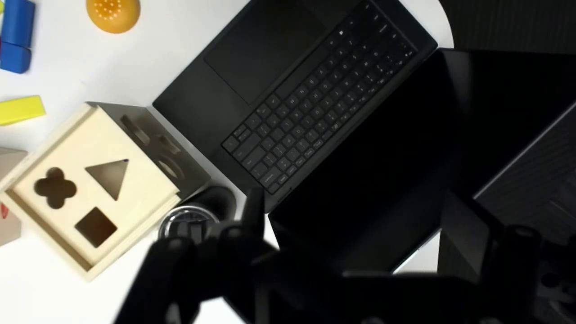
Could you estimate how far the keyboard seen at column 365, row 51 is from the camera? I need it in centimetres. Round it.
The keyboard seen at column 365, row 51 sits about 45 cm away.
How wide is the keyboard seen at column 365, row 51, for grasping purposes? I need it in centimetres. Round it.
About 10 cm, judging by the image.
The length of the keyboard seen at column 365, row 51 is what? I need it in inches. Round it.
I'd guess 11 in.
